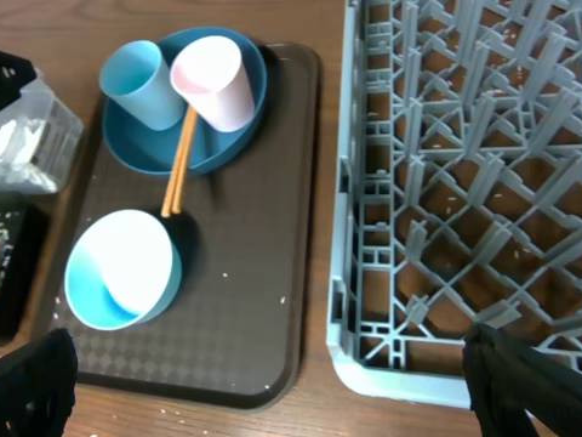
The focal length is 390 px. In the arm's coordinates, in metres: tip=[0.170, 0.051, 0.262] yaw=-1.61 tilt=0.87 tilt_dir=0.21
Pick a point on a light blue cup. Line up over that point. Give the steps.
Light blue cup: pixel (136, 72)
Going straight down, the gripper lands at: (348, 378)
Error right in the picture ~ -0.214 m
Error up in the picture ~ 0.329 m
Picture right, in the arm's axes = (cos(yaw), sin(yaw)) = (cos(-1.61), sin(-1.61)) = (-0.039, -0.999)
Picture up, in the arm's axes = (-sin(yaw), cos(yaw)) = (0.999, -0.039)
Move = error right * picture right + error up * picture up = -0.214 * (-0.039, -0.999) + 0.329 * (0.999, -0.039) = (0.337, 0.201) m
Target = tip + move = (0.170, 0.051) + (0.337, 0.201) = (0.507, 0.252) m
Distance to move = sqrt(0.337**2 + 0.201**2) = 0.392 m
Lined up before the move (within 0.02 m)? 0.392 >= 0.02, so no
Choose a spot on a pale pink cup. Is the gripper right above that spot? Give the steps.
Pale pink cup: pixel (214, 62)
Going straight down, the gripper lands at: (348, 378)
Error right in the picture ~ -0.113 m
Error up in the picture ~ 0.314 m
Picture right, in the arm's axes = (cos(yaw), sin(yaw)) = (cos(-1.61), sin(-1.61)) = (-0.039, -0.999)
Picture up, in the arm's axes = (-sin(yaw), cos(yaw)) = (0.999, -0.039)
Move = error right * picture right + error up * picture up = -0.113 * (-0.039, -0.999) + 0.314 * (0.999, -0.039) = (0.318, 0.101) m
Target = tip + move = (0.170, 0.051) + (0.318, 0.101) = (0.488, 0.152) m
Distance to move = sqrt(0.318**2 + 0.101**2) = 0.334 m
Lined up (within 0.02 m)? 0.334 >= 0.02, so no
